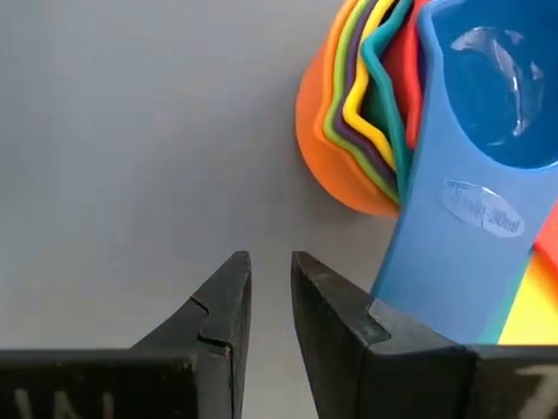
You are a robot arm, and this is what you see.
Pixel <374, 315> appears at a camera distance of 70 mm.
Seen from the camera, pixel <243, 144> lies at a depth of 163 mm.
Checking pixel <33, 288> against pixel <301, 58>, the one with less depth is pixel <33, 288>.
